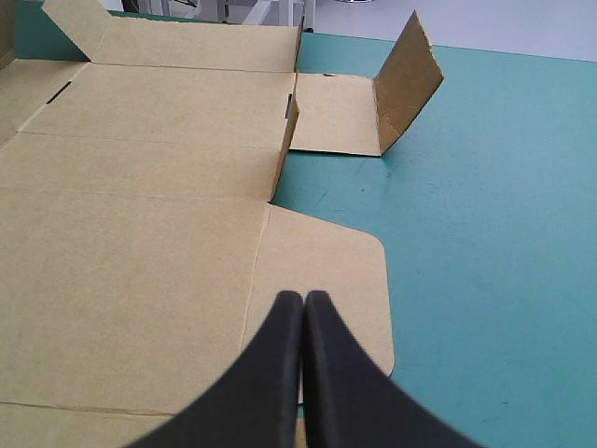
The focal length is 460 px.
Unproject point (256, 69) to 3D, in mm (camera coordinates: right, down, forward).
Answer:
(-54, -177, 615)

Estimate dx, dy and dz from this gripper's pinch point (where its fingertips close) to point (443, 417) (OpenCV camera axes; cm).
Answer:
(8.3, 9.3, 14.7)

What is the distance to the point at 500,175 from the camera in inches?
17.79

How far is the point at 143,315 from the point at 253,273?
0.266 feet

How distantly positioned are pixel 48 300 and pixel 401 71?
0.402 meters

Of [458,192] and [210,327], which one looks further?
[458,192]

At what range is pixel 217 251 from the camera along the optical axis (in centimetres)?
36.1

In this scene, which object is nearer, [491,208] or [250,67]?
[491,208]

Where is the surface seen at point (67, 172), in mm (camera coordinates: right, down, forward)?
(-214, -28, 433)

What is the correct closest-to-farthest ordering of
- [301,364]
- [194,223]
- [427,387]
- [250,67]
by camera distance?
[301,364]
[427,387]
[194,223]
[250,67]

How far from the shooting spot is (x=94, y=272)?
0.342 meters

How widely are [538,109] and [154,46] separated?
19.86 inches

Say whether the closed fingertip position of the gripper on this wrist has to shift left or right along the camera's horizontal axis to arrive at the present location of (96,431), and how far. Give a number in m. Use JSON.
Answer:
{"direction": "left", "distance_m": 0.112}

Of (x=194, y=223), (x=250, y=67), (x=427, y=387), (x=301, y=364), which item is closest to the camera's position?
(x=301, y=364)

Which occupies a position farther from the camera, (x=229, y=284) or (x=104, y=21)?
(x=104, y=21)

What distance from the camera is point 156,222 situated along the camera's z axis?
38.3cm

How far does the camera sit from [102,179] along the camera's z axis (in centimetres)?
42.6

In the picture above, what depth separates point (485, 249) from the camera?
0.374m

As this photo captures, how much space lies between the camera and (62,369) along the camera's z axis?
28.3 centimetres

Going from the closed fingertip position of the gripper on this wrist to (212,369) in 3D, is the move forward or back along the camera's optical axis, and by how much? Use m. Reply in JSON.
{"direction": "forward", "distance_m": 0.163}

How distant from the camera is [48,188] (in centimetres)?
41.5

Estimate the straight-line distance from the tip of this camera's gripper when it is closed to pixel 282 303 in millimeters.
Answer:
16

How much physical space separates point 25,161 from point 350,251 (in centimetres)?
32.2

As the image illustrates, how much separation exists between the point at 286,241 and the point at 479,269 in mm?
151

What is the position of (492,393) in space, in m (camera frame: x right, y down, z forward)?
(0.118, 0.116, 0.282)

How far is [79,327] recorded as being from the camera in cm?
30.6

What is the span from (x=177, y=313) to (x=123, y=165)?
0.618 feet
